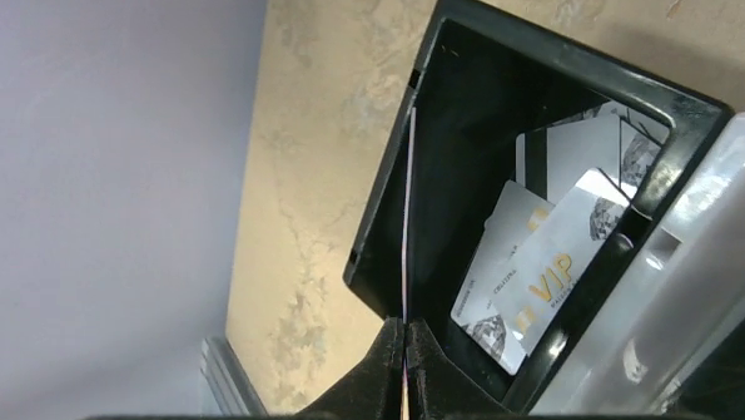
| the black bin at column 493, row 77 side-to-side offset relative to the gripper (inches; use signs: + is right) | 1.5 |
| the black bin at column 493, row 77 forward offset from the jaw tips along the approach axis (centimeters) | 11.6 |
